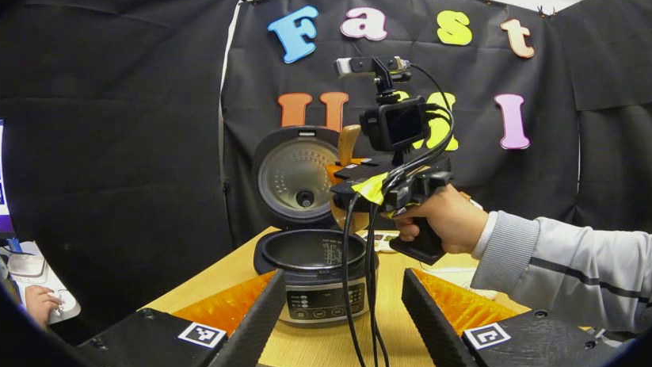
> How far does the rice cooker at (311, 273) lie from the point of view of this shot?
Approximately 37.0 cm
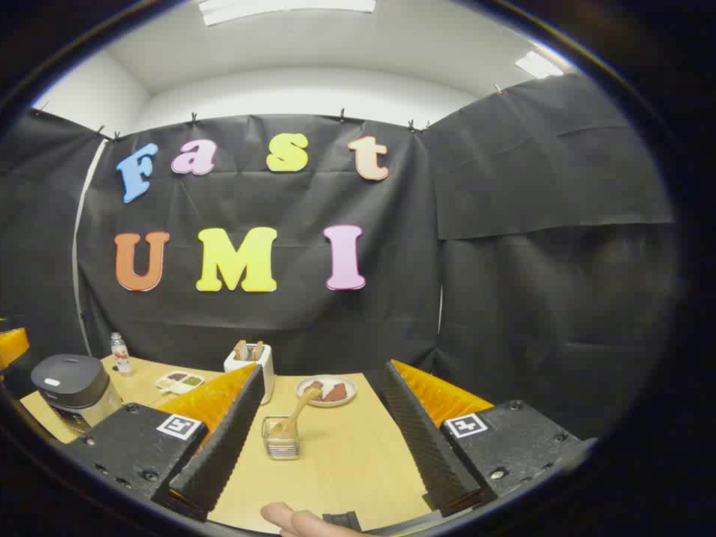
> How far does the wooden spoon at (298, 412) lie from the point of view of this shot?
Approximately 42.8 cm
